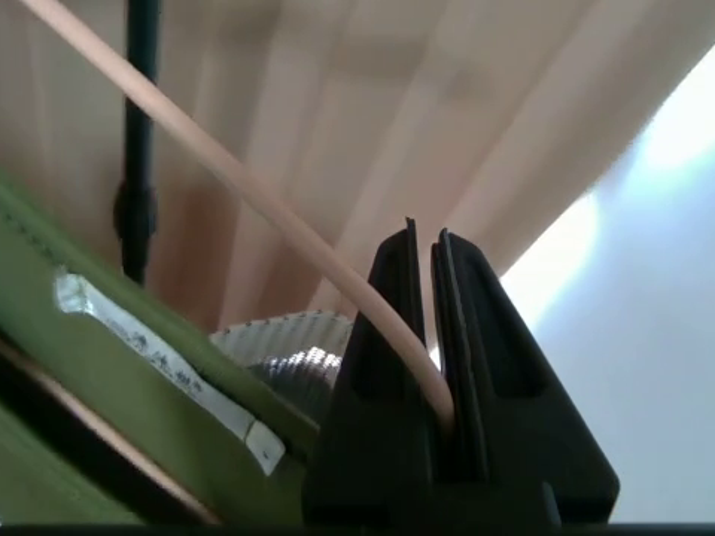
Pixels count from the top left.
Camera-to-point (651, 380) range in millimetres? Leave out the unit. -> 713
What distance separates point (517, 219) from the camera in millimetres? Leave out the unit. -> 859
which is deeper point (687, 249) or point (21, 97) -> point (687, 249)
How far does the camera sit from point (216, 30) in millimetres? Leave out the unit. -> 520
please estimate depth for point (682, 283)
Measure in millimetres. Leave out the unit. -> 664
What's the camera depth reading for point (671, 154) in millimetres? Leave out the unit. -> 660
